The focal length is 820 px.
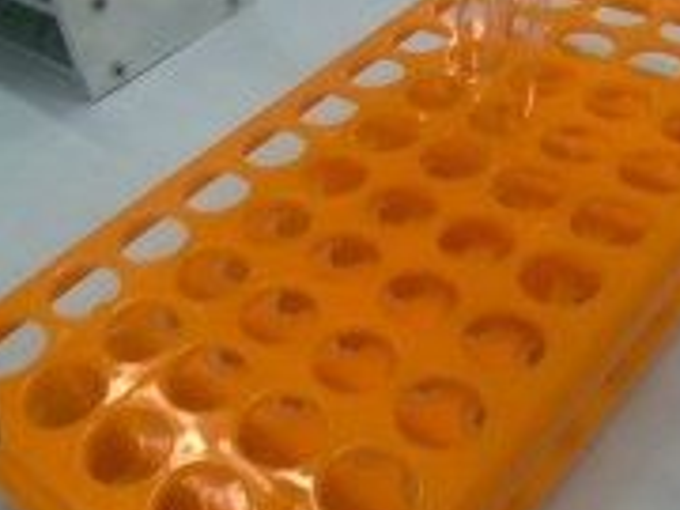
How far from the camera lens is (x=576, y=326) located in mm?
174

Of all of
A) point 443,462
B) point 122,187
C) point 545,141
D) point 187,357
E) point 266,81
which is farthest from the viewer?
point 266,81

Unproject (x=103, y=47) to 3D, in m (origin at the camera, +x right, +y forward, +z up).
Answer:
(-0.099, 0.345, 0.087)

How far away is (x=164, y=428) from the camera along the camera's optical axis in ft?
0.55

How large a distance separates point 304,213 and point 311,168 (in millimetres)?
19

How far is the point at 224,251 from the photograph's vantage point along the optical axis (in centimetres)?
20.3

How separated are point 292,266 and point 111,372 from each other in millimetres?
49

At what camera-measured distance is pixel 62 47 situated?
1.141ft

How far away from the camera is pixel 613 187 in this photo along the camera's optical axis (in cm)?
20.5

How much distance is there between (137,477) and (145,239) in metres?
0.09

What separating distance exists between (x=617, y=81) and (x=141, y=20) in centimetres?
20.7

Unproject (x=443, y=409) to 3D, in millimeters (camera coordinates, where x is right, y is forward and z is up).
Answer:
(21, 167, -32)

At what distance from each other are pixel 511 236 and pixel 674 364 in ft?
0.22

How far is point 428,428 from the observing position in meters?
0.16

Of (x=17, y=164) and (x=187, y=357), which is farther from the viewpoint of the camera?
(x=17, y=164)

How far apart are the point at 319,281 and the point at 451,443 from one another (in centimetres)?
5.1

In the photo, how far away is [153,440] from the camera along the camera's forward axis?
167mm

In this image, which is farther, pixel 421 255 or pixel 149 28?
pixel 149 28

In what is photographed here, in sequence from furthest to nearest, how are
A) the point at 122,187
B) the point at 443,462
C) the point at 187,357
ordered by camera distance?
1. the point at 122,187
2. the point at 187,357
3. the point at 443,462

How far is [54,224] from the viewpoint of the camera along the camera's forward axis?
297 millimetres

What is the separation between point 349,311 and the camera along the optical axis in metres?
0.18

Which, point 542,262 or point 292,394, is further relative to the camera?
point 542,262

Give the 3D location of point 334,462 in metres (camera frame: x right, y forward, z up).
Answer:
(-0.001, 0.157, -0.040)
